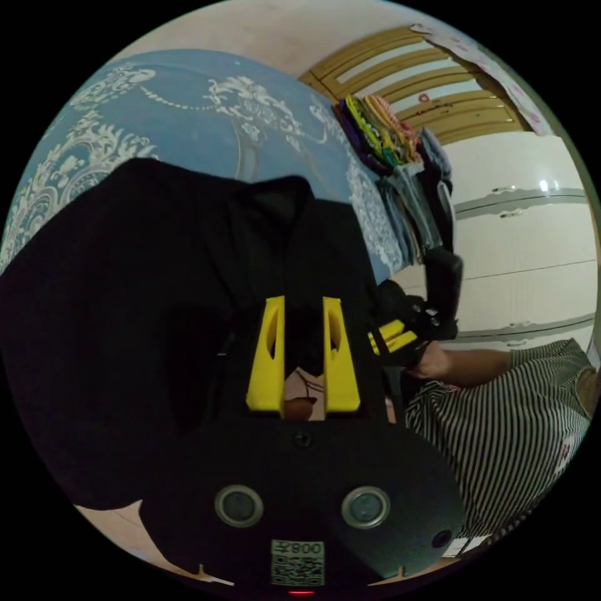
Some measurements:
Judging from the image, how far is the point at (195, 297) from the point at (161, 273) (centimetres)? 5.1 centimetres.
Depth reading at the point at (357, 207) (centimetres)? 55.8 centimetres.
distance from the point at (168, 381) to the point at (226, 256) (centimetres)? 17.8 centimetres.
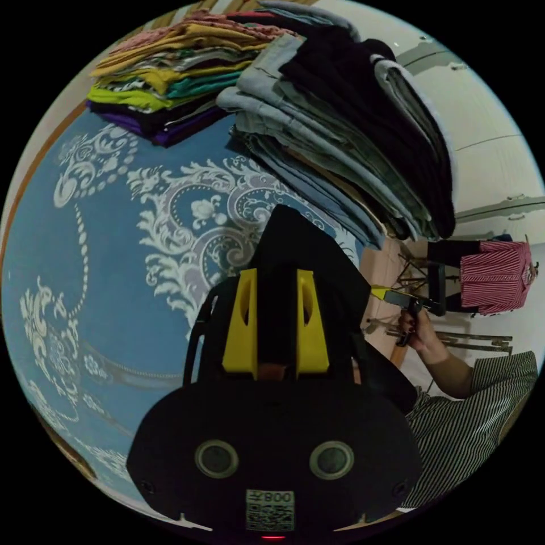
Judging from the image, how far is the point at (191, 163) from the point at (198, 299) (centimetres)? 28.8 centimetres.
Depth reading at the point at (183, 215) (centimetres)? 25.8 centimetres.
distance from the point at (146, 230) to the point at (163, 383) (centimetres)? 29.2 centimetres.
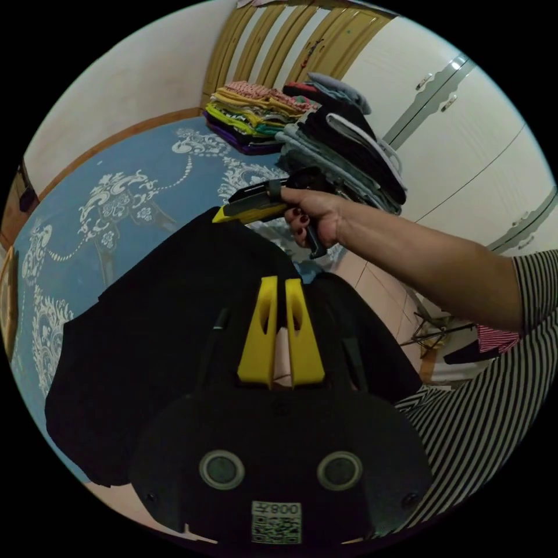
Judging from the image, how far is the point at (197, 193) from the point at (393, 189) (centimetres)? 67.2 centimetres.
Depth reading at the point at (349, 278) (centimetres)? 146.8 centimetres.
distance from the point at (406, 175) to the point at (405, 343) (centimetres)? 186.6 centimetres.
